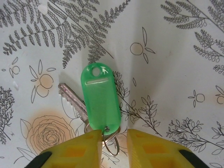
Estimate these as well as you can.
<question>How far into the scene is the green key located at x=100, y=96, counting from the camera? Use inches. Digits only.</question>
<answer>3.5</answer>
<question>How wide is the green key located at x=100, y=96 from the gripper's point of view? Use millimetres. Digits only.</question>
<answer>22</answer>
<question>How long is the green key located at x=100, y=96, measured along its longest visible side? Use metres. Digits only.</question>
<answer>0.049</answer>
